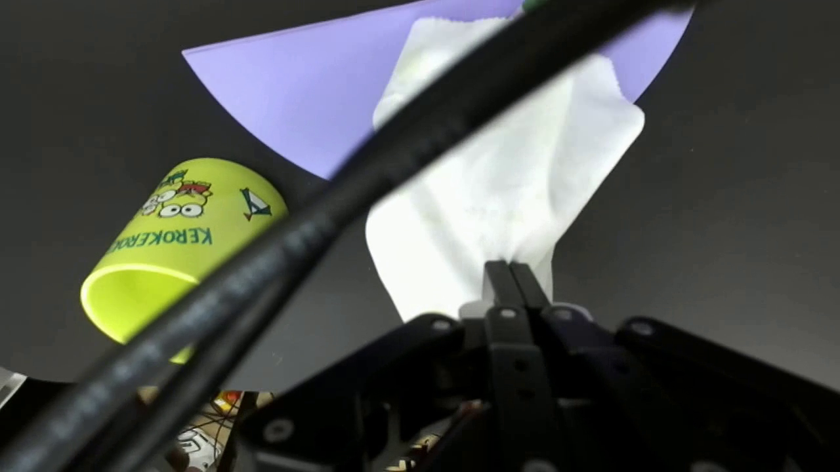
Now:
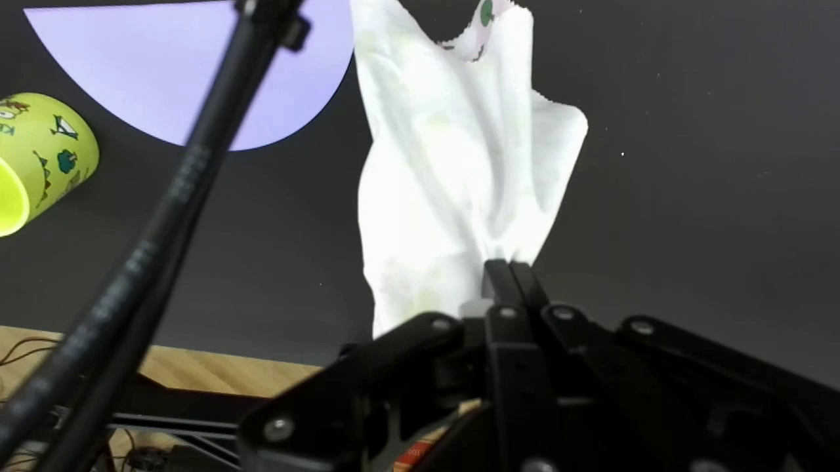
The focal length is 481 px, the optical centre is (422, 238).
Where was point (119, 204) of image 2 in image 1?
[313, 270]
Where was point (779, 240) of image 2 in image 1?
out of view
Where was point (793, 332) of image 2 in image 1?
out of view
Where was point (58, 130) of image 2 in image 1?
[251, 211]
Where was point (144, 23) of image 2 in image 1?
[351, 43]
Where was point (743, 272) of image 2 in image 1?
out of view
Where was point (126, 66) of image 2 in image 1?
[325, 107]
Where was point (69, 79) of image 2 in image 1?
[248, 135]
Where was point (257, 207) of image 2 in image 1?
hidden
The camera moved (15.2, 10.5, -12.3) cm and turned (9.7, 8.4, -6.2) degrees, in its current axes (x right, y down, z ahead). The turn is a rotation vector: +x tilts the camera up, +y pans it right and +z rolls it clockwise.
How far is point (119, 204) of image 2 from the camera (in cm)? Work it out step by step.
Same point in image 1: (313, 270)
Lens distortion: small
Without the rotation = (313, 270) rotated by (-9.7, -8.4, 6.2) degrees = (224, 340)
Disparity in y = 340 - 204 = 136 px
Pixels from centre = 340 - 238 = 102 px
Depth = (focal length * move down - pixels from centre * move ahead) / disparity = (481 * 10.5 - 102 * (-12.3)) / 136 = (5050.5 - (-1254.6)) / 136 = 6305.1 / 136 = 46.4 cm
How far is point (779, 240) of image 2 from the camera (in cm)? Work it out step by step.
Same point in image 1: out of view, so can't triangulate
Estimated depth ~ 48.4 cm
